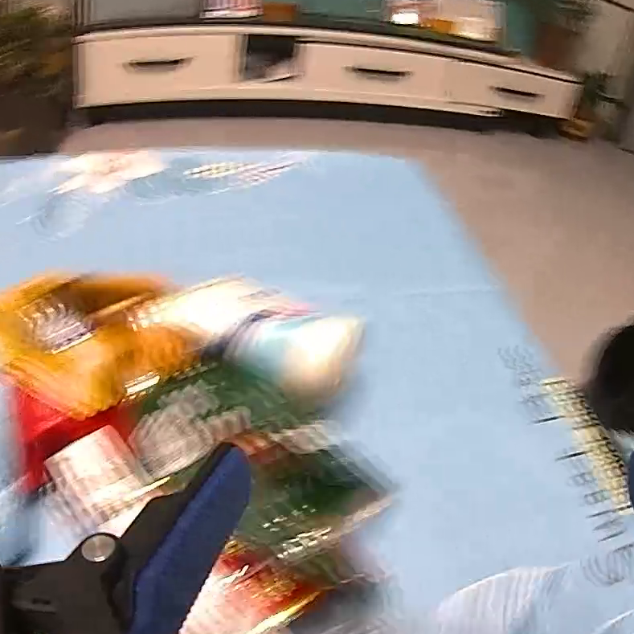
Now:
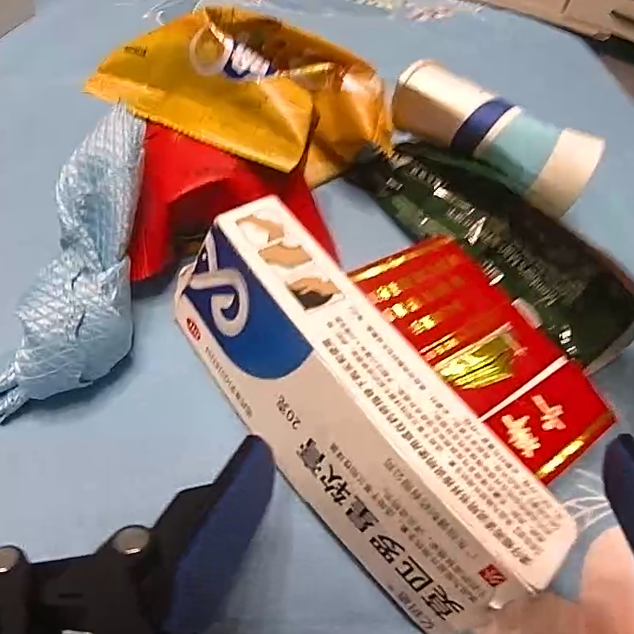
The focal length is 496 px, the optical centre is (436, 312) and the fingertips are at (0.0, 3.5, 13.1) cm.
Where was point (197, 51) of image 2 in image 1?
[23, 327]
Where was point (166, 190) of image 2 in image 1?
[27, 433]
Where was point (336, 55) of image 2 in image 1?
[140, 288]
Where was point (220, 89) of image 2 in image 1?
[47, 353]
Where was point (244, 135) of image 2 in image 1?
[65, 390]
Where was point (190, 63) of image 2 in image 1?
[22, 336]
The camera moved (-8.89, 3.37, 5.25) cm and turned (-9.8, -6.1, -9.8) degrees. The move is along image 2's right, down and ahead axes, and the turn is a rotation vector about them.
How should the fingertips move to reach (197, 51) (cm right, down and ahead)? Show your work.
Same point in image 1: (23, 327)
Lens distortion: too large to triangulate
Estimated depth ≈ 14.3 cm
Right of the camera ≈ -8.5 cm
Down from the camera ≈ -9.3 cm
Offset = (right, down, depth) - fingertips = (-8.5, -9.3, 14.3) - (0.0, 3.5, 13.1) = (-8.5, -12.8, 1.2) cm
Would closing now pinch that exact spot? no
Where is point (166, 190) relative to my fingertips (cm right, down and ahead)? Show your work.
Same point in image 1: (27, 433)
Lens distortion: too large to triangulate
Estimated depth ≈ 14.2 cm
Right of the camera ≈ -8.9 cm
Down from the camera ≈ -4.0 cm
Offset = (right, down, depth) - fingertips = (-8.9, -4.0, 14.2) - (0.0, 3.5, 13.1) = (-8.9, -7.5, 1.1) cm
Would closing now pinch that exact spot? no
